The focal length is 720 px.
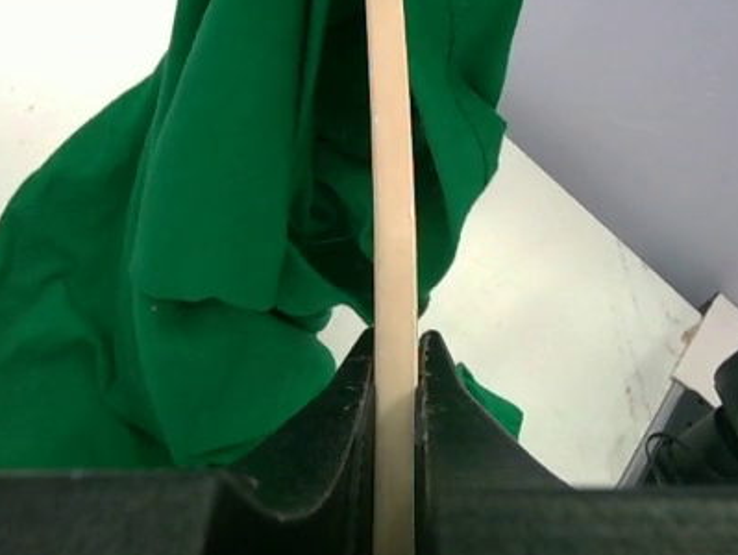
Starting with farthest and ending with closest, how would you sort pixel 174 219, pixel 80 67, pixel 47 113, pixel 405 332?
pixel 80 67, pixel 47 113, pixel 174 219, pixel 405 332

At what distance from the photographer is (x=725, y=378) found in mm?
493

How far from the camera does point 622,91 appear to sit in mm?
775

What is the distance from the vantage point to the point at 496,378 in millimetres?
555

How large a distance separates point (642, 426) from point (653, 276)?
0.23 meters

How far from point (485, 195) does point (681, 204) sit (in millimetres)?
240

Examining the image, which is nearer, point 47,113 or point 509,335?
point 47,113

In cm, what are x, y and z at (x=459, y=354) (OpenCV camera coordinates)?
(7.0, 5.9, 55.4)

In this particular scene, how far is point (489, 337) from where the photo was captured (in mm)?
582

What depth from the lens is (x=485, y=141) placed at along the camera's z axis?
212 mm

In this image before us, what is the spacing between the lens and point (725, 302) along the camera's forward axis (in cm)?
78.0

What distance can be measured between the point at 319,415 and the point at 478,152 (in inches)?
4.90

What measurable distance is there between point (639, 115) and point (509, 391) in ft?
1.30

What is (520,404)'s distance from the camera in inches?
21.59

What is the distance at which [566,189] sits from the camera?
2.798 ft

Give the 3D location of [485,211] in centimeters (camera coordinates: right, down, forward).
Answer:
(11.5, -6.5, 70.4)

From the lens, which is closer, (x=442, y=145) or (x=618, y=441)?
(x=442, y=145)

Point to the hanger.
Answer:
(385, 91)
